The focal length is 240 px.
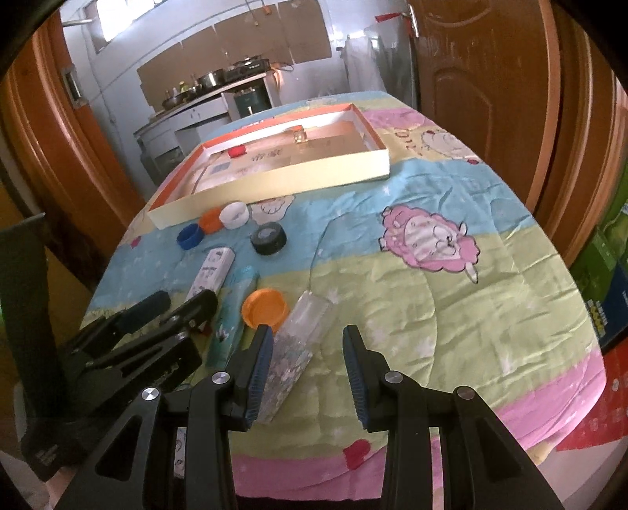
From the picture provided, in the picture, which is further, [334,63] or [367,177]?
[334,63]

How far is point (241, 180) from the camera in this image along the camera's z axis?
233 millimetres

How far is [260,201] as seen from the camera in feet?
0.84

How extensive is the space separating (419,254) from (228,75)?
179.8cm

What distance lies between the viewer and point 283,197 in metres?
0.25

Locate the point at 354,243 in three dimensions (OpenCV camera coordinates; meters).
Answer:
(0.034, -0.020, 0.184)

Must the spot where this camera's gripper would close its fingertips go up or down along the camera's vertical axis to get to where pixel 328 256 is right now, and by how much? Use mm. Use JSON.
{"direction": "up", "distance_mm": 46}

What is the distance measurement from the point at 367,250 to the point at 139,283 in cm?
23.8

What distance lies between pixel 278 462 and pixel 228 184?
24.7cm

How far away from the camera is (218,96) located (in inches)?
52.09

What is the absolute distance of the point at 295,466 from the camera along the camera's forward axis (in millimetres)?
96

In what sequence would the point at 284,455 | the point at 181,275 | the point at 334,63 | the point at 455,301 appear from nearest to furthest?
the point at 284,455, the point at 455,301, the point at 181,275, the point at 334,63

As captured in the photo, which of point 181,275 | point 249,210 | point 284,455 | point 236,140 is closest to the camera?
point 284,455

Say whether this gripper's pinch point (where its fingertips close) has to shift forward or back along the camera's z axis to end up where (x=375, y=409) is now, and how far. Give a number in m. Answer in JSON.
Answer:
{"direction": "back", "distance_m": 0.062}

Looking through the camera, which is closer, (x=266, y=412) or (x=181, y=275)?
(x=266, y=412)

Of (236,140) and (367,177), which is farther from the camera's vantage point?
(236,140)

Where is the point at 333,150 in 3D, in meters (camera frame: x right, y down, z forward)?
(0.031, -0.154, 0.291)

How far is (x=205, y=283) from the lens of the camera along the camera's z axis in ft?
0.60

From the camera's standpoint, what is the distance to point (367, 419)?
2.56 inches

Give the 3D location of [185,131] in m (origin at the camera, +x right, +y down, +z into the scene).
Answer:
(-1.032, -1.145, 1.590)

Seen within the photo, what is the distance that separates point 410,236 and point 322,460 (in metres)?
0.16

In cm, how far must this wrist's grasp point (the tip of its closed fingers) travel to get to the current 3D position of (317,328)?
0.8

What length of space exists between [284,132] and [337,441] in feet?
1.46

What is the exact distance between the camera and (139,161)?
6.696ft

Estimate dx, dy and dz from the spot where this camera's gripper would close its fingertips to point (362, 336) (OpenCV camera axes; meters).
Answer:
(0.030, 0.003, 0.007)

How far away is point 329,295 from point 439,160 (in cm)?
22.0

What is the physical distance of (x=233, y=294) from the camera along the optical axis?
0.553 ft
